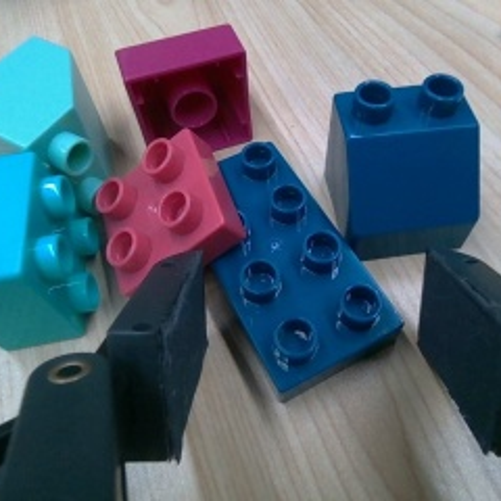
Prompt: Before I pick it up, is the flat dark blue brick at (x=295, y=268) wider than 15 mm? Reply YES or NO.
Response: YES

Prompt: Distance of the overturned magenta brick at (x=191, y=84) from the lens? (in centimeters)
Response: That's 12.0 cm.

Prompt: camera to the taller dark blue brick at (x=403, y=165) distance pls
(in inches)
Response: Its depth is about 4.1 in.

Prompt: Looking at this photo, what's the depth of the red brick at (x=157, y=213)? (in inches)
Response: Maybe 4.0 in.

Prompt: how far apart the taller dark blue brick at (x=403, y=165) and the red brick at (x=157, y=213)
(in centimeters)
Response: Around 5.7 cm, point to point.

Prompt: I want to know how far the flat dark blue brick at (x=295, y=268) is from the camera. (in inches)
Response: Somewhere near 4.2 in.

